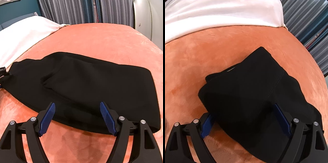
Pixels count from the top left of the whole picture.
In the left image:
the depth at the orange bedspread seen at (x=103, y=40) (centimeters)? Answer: Around 43.5 cm.
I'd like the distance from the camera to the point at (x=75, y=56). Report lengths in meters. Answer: Around 0.271 m.
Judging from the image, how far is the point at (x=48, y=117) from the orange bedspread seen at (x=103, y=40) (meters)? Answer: Around 0.494 m.
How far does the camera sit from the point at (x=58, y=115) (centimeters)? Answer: Around 15.2 cm.
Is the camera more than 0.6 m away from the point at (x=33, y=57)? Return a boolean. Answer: False
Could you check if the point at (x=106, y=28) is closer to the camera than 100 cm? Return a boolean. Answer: True
